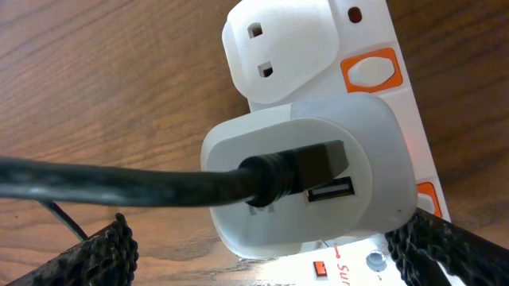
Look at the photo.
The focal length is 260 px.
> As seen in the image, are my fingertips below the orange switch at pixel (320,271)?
no
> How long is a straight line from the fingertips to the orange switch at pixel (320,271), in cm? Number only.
3.9
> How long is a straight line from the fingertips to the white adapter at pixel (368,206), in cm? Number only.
4.4
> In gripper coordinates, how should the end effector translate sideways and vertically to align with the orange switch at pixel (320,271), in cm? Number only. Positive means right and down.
(3.0, 2.5)
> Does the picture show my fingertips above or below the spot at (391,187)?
below
